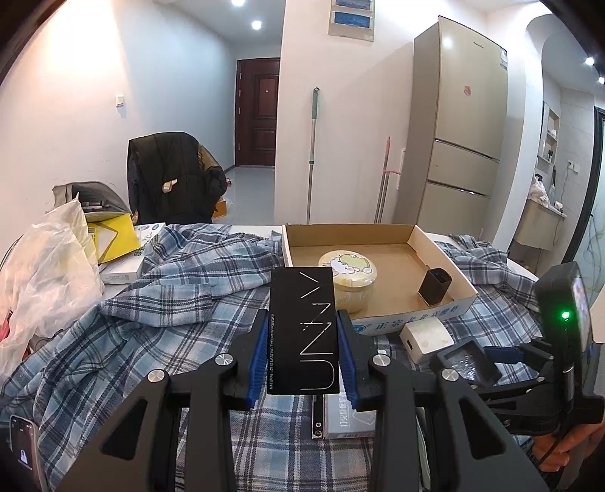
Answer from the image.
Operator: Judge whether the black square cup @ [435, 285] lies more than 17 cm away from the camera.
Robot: yep
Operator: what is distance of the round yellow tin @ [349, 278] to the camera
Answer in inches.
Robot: 9.5 in
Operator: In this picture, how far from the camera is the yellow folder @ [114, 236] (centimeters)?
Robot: 31.0 cm
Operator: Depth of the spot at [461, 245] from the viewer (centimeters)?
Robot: 43.9 cm
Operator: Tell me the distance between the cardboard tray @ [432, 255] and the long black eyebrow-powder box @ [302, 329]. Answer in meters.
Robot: 0.313 m
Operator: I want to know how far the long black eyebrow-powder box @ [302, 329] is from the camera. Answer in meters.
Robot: 0.108 m
